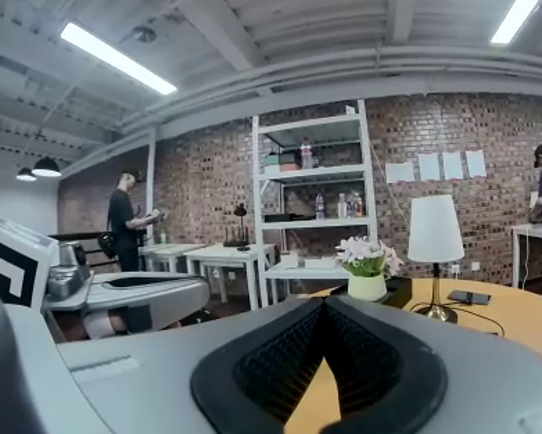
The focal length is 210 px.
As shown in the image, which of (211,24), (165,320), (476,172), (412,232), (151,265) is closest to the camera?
(165,320)

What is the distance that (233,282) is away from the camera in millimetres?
2670

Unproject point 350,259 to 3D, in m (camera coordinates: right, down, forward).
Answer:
(0.234, 0.135, 0.601)

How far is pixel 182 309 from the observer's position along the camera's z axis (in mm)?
172

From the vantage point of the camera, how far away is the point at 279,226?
5.612 feet

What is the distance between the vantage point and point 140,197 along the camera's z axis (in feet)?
11.127

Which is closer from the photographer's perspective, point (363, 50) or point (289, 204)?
point (363, 50)

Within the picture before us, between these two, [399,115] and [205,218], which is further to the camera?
[205,218]

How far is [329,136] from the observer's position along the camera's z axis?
1.917 m

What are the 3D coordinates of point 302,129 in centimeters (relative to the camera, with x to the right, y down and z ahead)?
(25.3, -75.4, 169.7)

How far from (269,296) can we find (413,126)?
8.095 feet

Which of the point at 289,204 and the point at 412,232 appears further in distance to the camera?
the point at 289,204

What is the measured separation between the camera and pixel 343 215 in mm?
1575

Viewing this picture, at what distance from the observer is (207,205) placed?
2781 mm

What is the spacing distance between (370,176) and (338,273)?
78.3 cm

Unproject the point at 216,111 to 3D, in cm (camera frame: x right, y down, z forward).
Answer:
(-78.6, -140.2, 269.7)

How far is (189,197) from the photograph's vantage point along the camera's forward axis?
291.3 cm

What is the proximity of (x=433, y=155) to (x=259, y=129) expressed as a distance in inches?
68.54

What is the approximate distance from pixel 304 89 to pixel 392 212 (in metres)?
1.751

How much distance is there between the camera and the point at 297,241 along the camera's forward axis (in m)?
2.282

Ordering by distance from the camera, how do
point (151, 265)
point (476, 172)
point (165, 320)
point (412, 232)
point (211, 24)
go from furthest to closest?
point (151, 265), point (476, 172), point (211, 24), point (412, 232), point (165, 320)

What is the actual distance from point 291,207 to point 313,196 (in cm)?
27.7

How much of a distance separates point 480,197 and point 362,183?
4.240 feet
